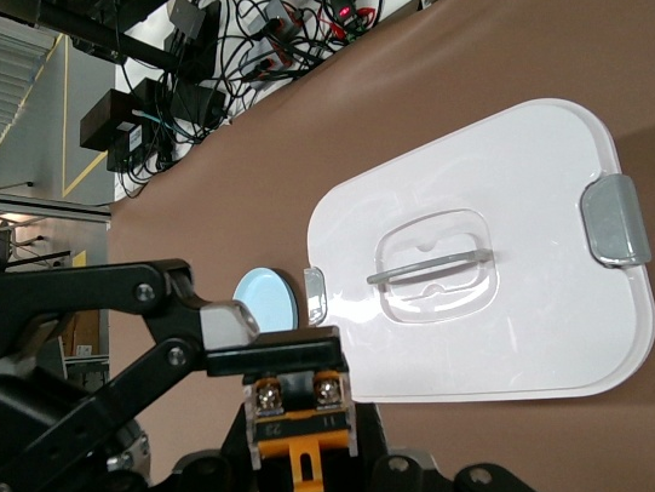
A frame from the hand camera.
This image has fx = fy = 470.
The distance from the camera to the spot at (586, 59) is 49.3 centimetres.
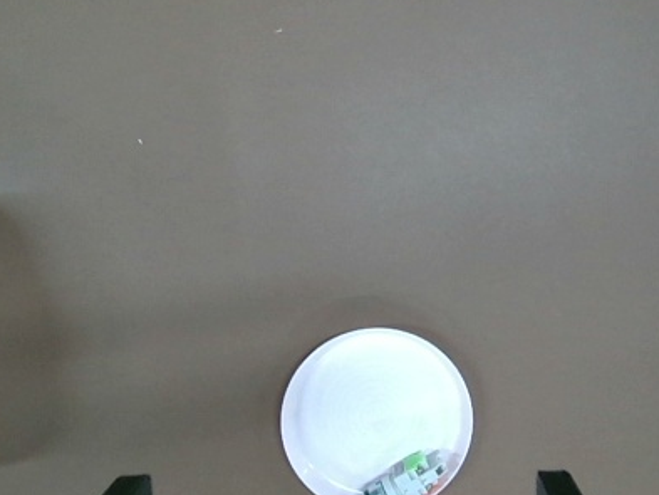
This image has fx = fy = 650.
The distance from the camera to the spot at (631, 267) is 61.3 centimetres.
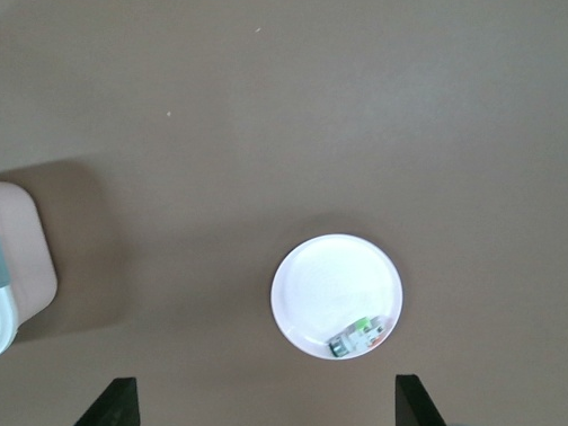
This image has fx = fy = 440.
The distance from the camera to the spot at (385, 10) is 57.3 centimetres.
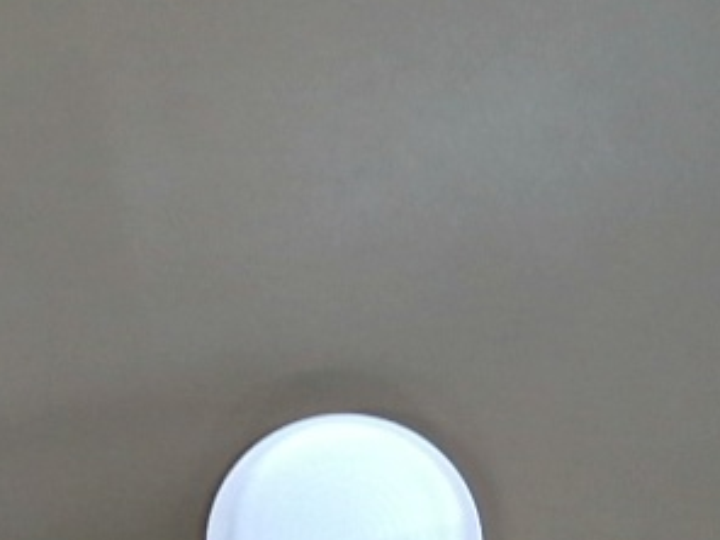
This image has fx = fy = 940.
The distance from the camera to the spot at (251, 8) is 62.0 centimetres.
